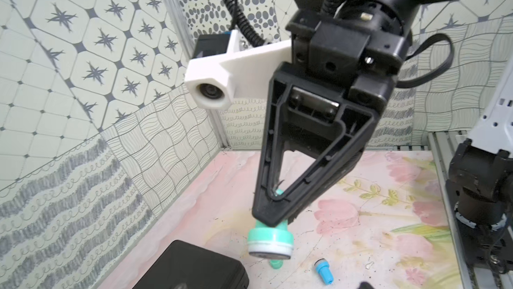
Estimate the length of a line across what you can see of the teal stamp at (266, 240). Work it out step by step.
Actual size: about 2.4 cm
Endpoints: (247, 240), (293, 240)
Apparent size = 293 - 247 = 46 px
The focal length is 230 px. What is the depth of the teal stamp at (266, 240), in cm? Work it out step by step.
Distance = focal length * actual size / apparent size = 230 * 2.4 / 46 = 12.0 cm
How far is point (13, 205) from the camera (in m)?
0.439
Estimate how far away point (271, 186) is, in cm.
12.8
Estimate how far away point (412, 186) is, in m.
0.541
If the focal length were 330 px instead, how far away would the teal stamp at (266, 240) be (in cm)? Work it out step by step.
Distance = focal length * actual size / apparent size = 330 * 2.4 / 46 = 17.2 cm
